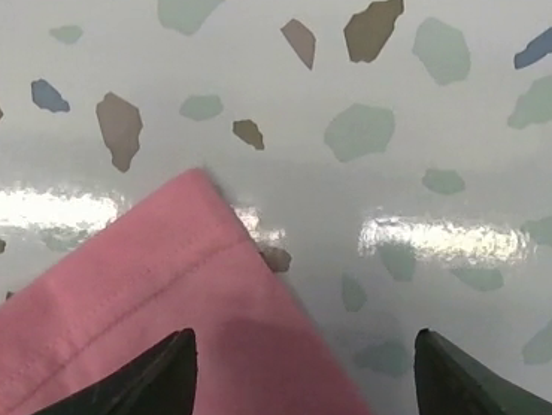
Input: Can you measure pixel (367, 284) to pixel (361, 370) (mm)? A rough figure will do.
Output: Approximately 25 mm.
Input: Estimate depth: pixel (479, 97). Give it in mm. A rough figure will do.
Output: Approximately 162 mm.
Input: I want to know how far pixel (367, 284) is from the camera. Give it in mm. A rough figure will do.
Output: Approximately 162 mm.
